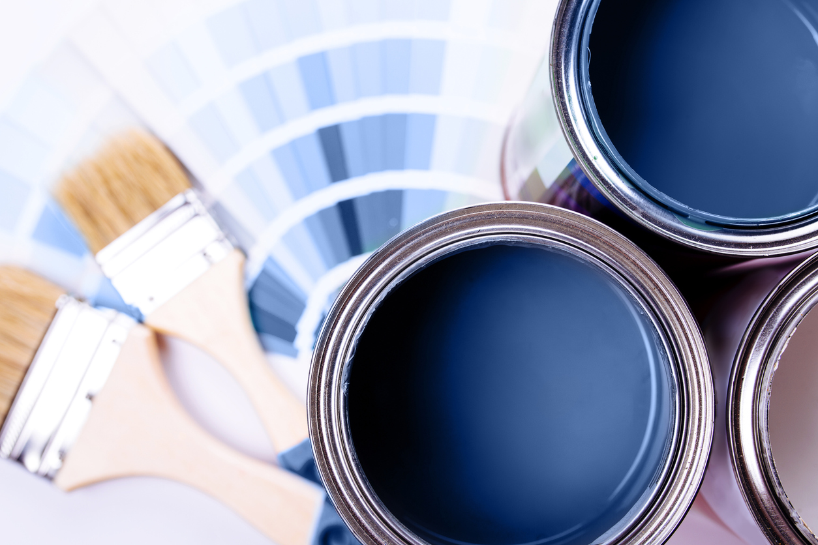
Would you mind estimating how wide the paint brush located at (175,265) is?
46 millimeters
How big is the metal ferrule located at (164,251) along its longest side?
46 millimeters
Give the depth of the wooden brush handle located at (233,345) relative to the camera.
292 millimeters
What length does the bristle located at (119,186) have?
46 millimeters
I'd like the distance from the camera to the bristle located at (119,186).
296 millimeters
